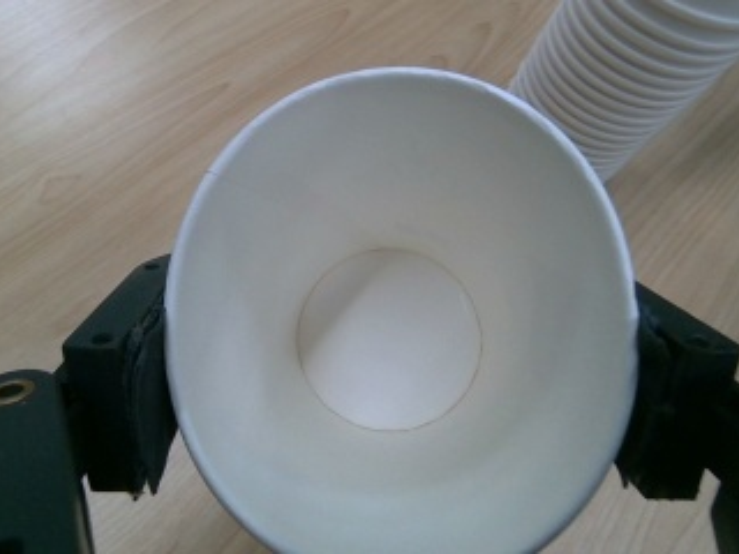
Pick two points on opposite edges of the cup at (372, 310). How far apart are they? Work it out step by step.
Real size ≈ 7.3 cm
Endpoints: (167, 310), (636, 310)
Size in pixels = 636 - 167 = 469 px
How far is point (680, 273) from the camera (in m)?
0.25
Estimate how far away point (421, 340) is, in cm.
12.0
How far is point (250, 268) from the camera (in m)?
0.10
